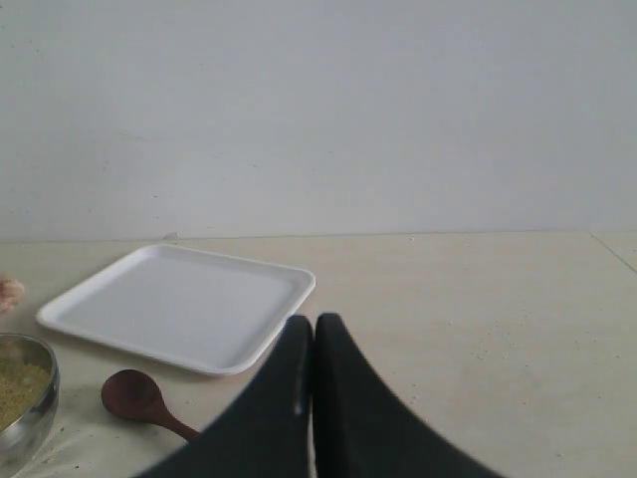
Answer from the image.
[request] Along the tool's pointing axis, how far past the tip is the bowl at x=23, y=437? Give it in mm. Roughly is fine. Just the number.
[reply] 157
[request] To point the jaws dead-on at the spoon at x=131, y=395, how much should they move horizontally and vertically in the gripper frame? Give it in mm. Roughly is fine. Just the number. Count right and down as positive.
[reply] (-148, 206)
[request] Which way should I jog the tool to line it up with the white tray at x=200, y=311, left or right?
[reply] left
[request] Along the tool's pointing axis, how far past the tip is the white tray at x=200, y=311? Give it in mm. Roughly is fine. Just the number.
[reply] 366
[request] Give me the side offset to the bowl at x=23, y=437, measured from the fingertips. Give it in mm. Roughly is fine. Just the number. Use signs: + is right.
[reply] -192
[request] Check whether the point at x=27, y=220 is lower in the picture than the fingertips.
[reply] no
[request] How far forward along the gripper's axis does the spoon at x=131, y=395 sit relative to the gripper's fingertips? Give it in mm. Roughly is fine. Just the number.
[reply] 230
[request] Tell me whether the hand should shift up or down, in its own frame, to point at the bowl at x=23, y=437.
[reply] down
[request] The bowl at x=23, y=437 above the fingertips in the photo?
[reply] no
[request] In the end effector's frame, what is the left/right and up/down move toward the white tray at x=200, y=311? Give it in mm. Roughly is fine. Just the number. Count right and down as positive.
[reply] (-121, 209)
